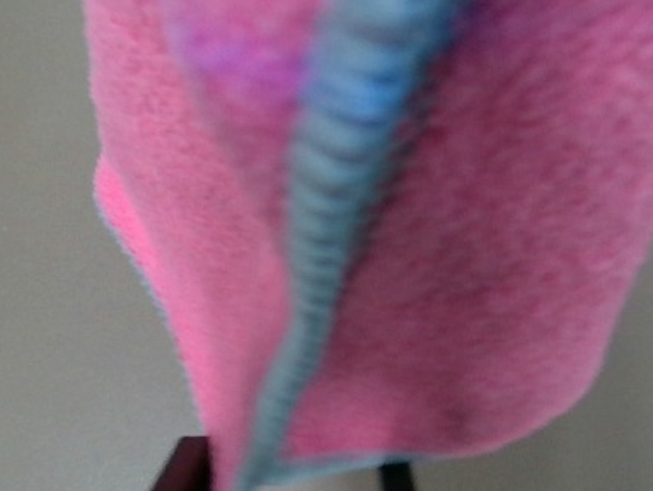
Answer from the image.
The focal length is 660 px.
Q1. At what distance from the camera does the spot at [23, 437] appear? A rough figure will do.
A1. That's 34 centimeters.

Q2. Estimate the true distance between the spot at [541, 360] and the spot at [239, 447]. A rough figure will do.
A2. Estimated: 7 centimeters.

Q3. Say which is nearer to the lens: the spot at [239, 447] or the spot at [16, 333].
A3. The spot at [239, 447] is the nearer one.

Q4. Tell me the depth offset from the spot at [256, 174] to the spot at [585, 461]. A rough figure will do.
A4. 24 centimeters behind.

